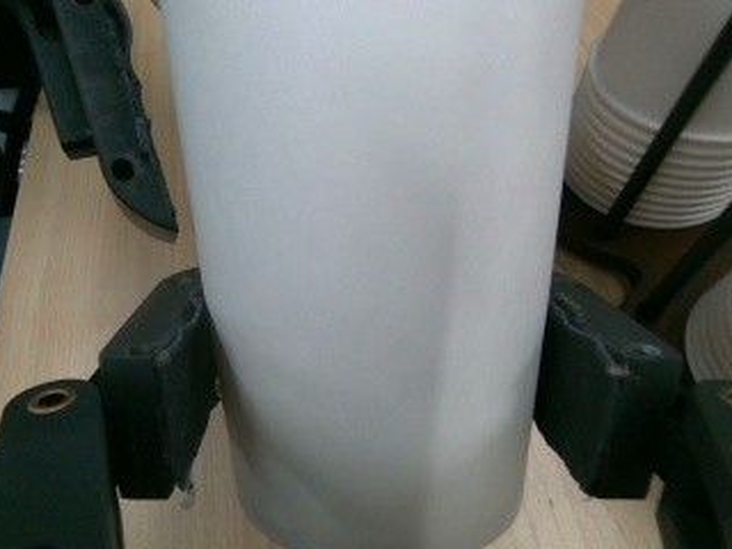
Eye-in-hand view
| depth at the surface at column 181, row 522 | 17 cm. |
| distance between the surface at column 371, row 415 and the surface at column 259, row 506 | 3 cm. |
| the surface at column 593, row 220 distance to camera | 22 cm. |
